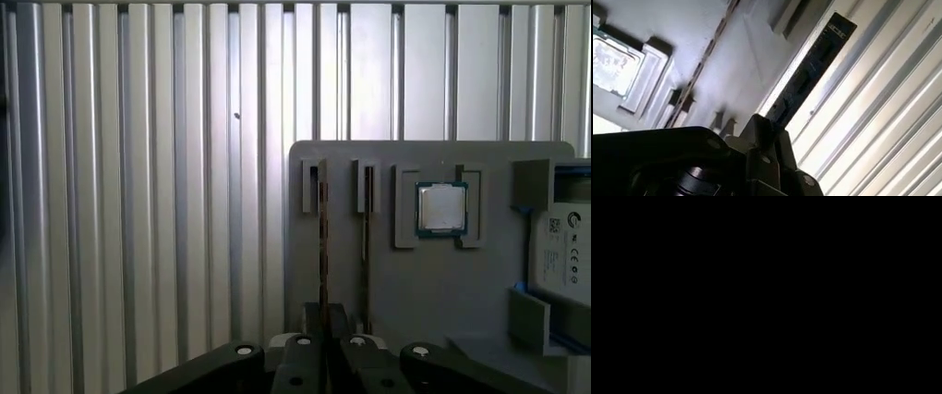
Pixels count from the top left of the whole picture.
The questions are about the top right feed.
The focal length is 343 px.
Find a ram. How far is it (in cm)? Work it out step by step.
Location: (811, 76)
Edge pixels: (773, 126), (845, 19)
Span in pixels = √((845 - 773)² + (126 - 19)²) = 129 px
Physical span ≈ 5.1 cm
Distance from the camera = focal length · physical span / span in pixels = 343 · 5.1 / 129 = 13.6 cm
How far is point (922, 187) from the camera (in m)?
0.302
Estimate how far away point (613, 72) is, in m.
0.230
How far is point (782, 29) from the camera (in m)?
0.217
